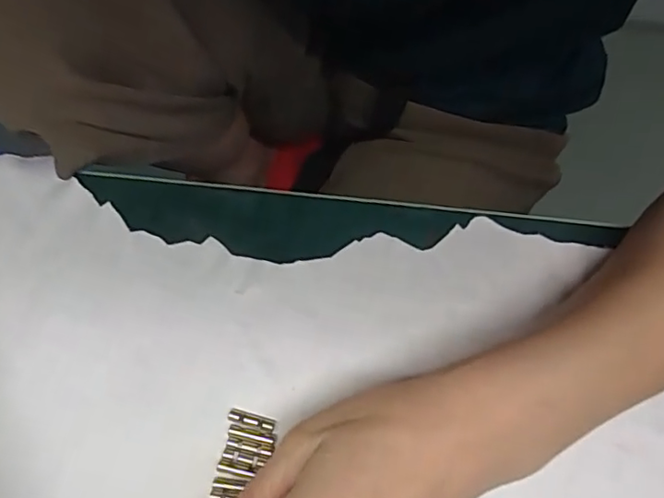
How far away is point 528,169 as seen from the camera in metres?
0.503

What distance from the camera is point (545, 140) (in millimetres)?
498

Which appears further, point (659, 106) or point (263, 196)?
point (659, 106)

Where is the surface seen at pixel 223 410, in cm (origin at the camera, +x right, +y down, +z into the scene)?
(-4.7, 7.0, 25.3)

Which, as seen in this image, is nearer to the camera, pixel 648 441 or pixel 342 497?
pixel 342 497

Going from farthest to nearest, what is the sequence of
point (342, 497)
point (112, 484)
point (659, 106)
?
1. point (659, 106)
2. point (112, 484)
3. point (342, 497)

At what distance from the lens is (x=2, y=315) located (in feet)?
0.872

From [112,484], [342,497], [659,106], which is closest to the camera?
[342,497]

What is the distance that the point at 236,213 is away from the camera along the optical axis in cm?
27.3

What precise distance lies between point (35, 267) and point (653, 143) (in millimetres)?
426

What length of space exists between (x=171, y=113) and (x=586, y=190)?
1.146 feet

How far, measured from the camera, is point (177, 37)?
9.16 inches

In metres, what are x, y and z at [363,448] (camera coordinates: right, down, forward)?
(0.011, 0.069, 0.202)

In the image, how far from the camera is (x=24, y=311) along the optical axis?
0.267 meters

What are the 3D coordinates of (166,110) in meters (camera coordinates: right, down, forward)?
(-0.077, -0.064, 0.271)

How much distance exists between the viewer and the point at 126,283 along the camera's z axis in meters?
0.268

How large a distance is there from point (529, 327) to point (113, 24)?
8.23 inches

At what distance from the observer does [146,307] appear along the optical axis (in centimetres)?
26.6

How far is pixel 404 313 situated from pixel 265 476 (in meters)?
0.090

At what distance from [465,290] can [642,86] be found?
0.300 meters

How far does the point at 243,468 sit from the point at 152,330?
0.073 m

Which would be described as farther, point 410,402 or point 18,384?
point 18,384

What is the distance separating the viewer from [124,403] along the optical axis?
10.08 inches
